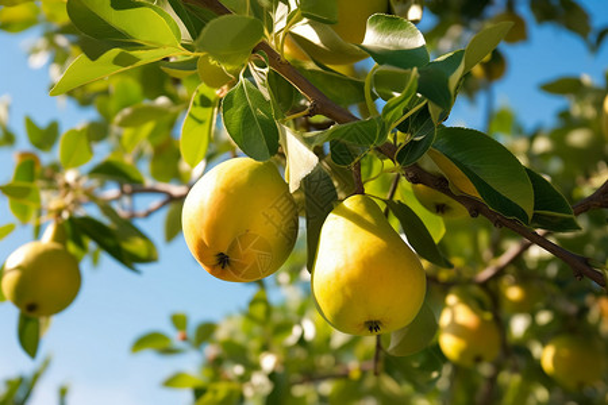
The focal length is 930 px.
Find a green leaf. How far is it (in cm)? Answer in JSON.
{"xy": [107, 66], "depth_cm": 59.3}
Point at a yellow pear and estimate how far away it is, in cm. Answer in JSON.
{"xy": [365, 272], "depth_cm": 54.5}
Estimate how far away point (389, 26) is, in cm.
55.2
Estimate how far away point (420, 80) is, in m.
0.507
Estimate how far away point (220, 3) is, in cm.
61.4
